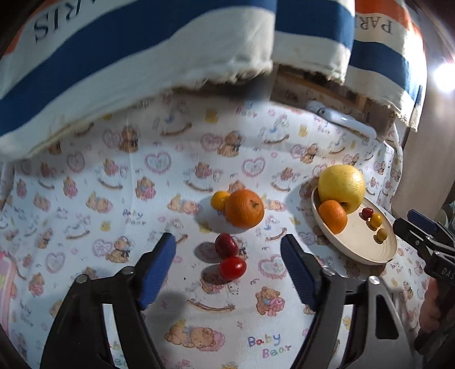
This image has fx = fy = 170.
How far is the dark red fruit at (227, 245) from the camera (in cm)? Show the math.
True span ≈ 2.2 cm
Edge pixels: (216, 252), (234, 241)
Span in the image = √((234 − 216)² + (252 − 241)²) = 21 px
Depth = focal length × true span / span in the image = 170 × 2.2 / 21 = 17.8 cm
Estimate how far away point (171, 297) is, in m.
0.133
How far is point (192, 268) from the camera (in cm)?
16.4
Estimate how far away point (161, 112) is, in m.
0.178
